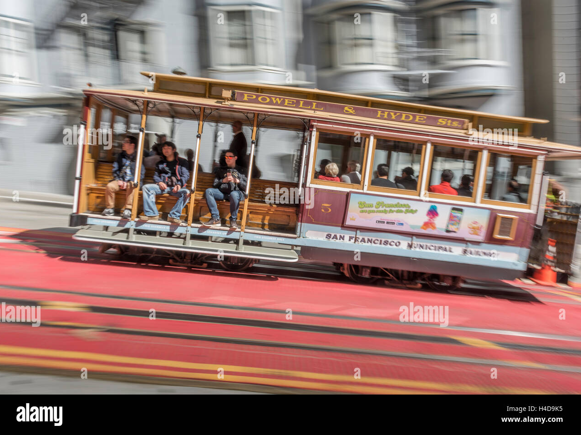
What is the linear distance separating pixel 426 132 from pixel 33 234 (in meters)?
8.72

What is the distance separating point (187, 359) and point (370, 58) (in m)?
12.6

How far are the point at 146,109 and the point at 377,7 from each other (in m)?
9.95

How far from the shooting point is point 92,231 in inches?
290

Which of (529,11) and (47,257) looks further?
(529,11)

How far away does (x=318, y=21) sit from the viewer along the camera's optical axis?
1460 cm

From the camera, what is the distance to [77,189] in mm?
7347

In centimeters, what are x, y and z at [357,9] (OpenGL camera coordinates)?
(225, 698, -1395)

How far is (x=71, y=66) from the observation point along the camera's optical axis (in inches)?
596

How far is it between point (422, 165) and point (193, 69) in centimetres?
1052

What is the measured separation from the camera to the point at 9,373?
3.60 m

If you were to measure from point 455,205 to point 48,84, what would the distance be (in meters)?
14.8

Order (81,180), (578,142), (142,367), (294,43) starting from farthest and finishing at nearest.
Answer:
1. (294,43)
2. (578,142)
3. (81,180)
4. (142,367)

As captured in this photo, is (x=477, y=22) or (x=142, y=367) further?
(x=477, y=22)

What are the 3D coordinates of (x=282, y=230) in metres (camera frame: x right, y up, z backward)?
(-0.16, -0.25, -7.98)

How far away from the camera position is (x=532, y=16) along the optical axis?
44.6 ft

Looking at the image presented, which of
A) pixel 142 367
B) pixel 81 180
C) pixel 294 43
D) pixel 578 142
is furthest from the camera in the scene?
pixel 294 43

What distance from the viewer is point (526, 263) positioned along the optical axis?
7.73 m

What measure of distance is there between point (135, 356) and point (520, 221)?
683 centimetres

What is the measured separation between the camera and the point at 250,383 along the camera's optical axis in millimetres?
3890

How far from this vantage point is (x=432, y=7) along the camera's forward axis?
45.4ft

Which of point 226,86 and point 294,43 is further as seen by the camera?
point 294,43

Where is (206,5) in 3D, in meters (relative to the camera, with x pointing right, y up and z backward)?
(-2.92, 7.41, -14.52)
